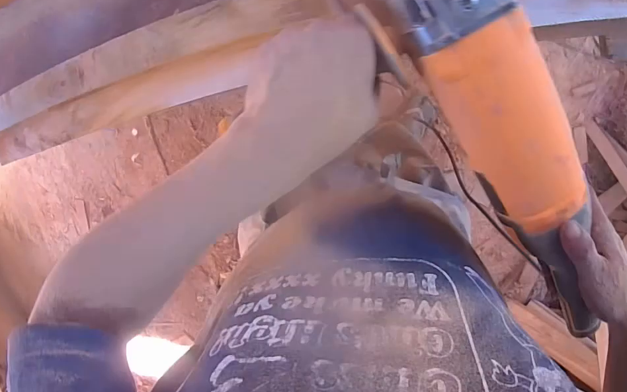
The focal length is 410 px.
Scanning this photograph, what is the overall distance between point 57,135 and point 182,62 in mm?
196

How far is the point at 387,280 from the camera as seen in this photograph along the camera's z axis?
27.6 centimetres

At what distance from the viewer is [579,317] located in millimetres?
328

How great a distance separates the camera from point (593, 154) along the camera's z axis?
1.261 meters

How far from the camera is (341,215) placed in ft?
1.191

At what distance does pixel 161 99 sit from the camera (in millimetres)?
391

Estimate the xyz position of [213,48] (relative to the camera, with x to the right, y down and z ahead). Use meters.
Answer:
(-0.099, -0.141, 0.369)

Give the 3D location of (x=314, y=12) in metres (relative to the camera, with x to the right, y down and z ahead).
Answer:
(-0.001, -0.170, 0.352)

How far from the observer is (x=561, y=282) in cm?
30.2

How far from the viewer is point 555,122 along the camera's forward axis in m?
0.249

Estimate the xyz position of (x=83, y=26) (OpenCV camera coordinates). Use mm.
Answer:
(-282, -196, 402)

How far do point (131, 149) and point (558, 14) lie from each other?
1.344 m

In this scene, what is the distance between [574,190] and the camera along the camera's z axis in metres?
0.265

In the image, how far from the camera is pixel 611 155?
47.66 inches
